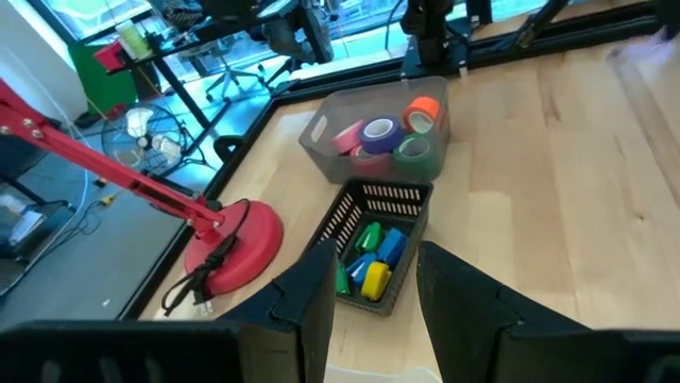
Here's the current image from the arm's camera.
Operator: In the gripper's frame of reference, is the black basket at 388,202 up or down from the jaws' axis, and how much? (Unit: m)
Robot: The gripper should go 0.100 metres down.
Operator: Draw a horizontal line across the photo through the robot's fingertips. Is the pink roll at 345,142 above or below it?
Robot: The pink roll at 345,142 appears above the robot's fingertips in the photo.
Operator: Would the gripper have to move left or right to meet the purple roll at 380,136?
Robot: For the purple roll at 380,136, it's right.
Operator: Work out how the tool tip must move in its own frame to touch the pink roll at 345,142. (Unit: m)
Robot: In the end effector's own frame, reaching the pink roll at 345,142 takes a move of 0.008 metres to the left, 0.049 metres down and 0.427 metres forward.
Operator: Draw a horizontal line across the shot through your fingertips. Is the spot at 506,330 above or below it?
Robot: The spot at 506,330 appears below the fingertips in the shot.
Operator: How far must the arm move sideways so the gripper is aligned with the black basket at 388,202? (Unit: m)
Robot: Looks like 0.045 metres to the right.
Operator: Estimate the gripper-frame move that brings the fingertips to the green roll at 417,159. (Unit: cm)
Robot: Move the gripper 8.6 centimetres to the right, 5.5 centimetres down and 34.4 centimetres forward.
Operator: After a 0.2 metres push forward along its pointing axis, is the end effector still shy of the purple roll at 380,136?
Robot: yes
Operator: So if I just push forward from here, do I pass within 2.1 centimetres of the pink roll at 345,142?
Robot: no
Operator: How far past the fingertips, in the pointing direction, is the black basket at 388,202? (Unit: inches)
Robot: Approx. 11.9 inches.
